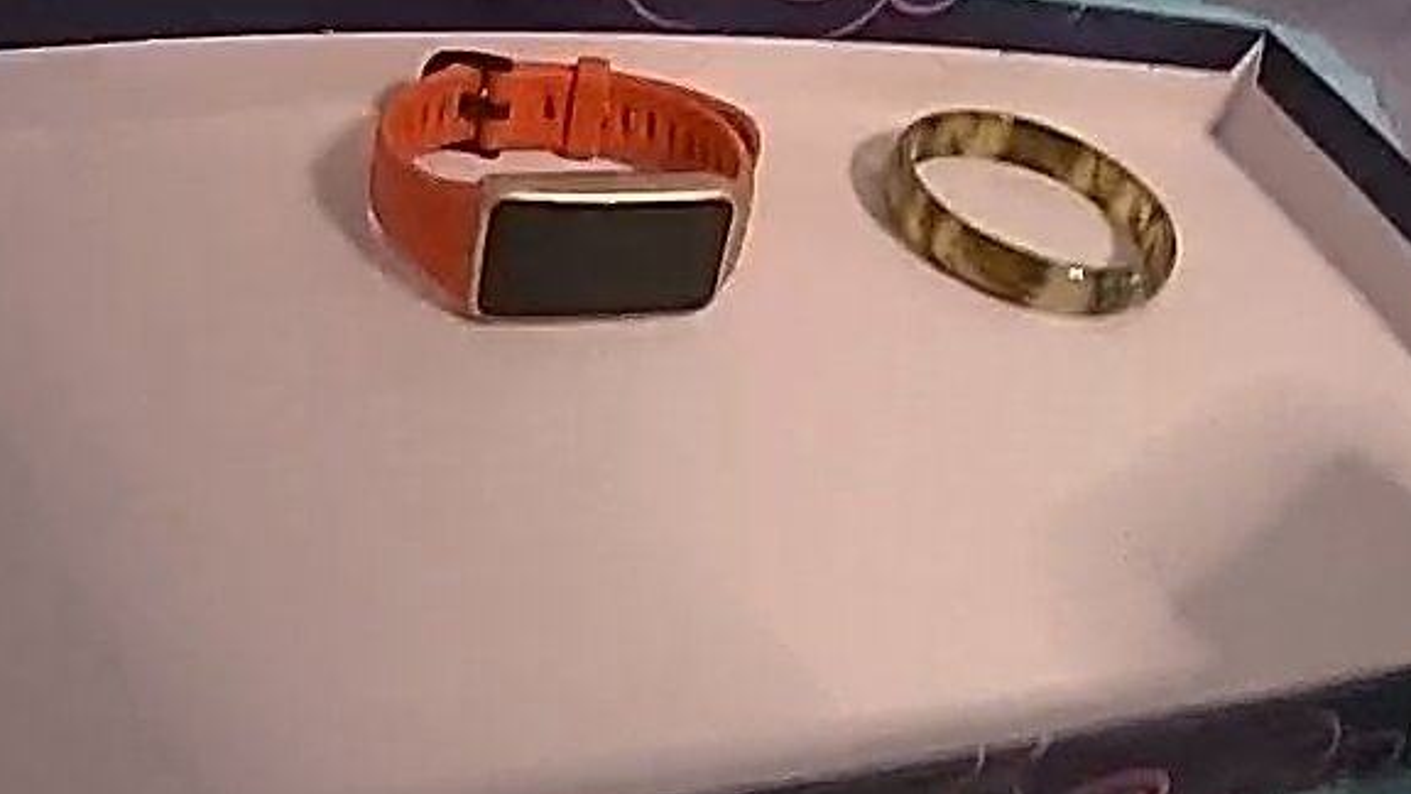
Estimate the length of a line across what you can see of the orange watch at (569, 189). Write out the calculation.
Actual size ≈ 6.1 cm
Opposite edges: (370, 181), (749, 197)
Size in the image = √((749 − 370)² + (197 − 181)²) = 379 px
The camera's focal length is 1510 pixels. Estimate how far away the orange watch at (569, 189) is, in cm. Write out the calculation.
Depth = focal length × actual size ÷ size in the image = 1510 × 6.1 ÷ 379 = 24.3 cm
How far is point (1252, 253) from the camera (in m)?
0.316
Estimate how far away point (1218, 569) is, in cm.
23.8
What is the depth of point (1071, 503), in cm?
24.0
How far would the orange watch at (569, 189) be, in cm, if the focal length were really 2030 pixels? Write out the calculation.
Depth = focal length × actual size ÷ size in the image = 2030 × 6.1 ÷ 379 = 32.7 cm
